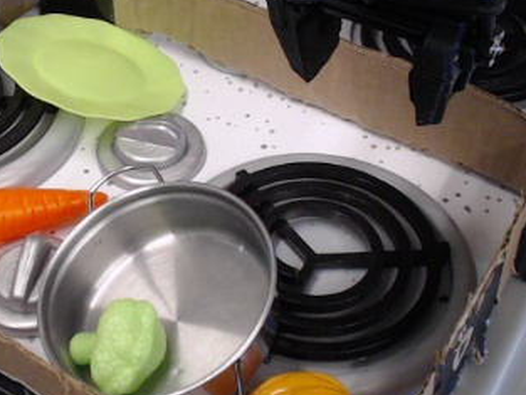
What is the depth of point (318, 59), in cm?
42.9
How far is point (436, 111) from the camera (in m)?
0.386
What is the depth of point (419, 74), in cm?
37.4
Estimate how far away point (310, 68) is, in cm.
42.6
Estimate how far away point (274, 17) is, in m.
0.406
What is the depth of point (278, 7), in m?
0.400
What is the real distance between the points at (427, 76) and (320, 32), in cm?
6.2
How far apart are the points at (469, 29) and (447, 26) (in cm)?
0.9
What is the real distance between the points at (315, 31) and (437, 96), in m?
0.063
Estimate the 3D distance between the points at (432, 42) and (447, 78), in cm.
1.6
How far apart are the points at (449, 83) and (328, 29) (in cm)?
7.1
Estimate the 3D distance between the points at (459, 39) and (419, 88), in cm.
2.8
